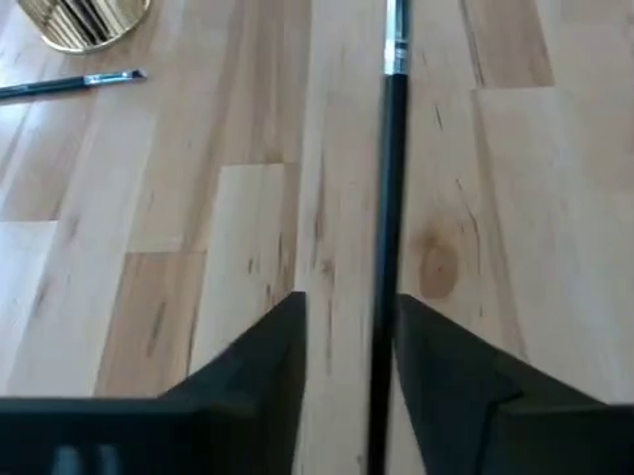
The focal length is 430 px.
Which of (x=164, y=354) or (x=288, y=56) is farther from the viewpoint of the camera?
(x=288, y=56)

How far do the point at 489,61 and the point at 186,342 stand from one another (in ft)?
0.712

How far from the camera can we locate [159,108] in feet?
0.837

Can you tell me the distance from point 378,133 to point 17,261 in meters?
0.202

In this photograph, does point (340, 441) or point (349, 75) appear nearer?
point (340, 441)

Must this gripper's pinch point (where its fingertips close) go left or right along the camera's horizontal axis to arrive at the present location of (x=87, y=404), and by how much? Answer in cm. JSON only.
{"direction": "left", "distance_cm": 2.9}

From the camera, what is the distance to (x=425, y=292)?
189 mm

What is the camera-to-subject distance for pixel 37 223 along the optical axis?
0.763 ft

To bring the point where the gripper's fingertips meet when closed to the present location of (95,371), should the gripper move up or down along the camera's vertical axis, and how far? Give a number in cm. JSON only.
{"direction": "down", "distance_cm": 4.1}

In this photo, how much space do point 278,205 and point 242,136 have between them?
5.0cm

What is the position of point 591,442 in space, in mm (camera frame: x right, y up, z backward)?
(27, -21, -42)

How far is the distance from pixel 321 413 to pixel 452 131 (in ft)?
0.498

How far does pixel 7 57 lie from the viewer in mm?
294

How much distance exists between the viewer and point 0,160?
0.255 metres

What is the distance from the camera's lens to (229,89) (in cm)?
25.4

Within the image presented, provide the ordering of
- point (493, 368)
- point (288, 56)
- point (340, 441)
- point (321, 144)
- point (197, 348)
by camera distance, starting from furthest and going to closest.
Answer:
point (288, 56) → point (321, 144) → point (197, 348) → point (340, 441) → point (493, 368)

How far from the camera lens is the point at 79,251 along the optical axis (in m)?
0.222

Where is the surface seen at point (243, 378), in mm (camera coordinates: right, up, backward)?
(-11, -21, -63)

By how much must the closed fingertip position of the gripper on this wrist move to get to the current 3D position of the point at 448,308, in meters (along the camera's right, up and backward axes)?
(0.046, -0.011, -0.076)

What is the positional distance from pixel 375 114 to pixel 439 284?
100 mm

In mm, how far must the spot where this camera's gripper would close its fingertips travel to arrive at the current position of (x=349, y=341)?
79

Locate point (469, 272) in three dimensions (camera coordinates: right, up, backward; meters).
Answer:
(0.068, -0.016, -0.190)

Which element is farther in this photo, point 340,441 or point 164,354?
point 164,354

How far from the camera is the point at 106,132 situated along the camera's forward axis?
25.3 centimetres

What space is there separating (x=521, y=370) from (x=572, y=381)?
125 millimetres

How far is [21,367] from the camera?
200mm

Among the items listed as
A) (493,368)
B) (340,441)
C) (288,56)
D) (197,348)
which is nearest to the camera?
(493,368)
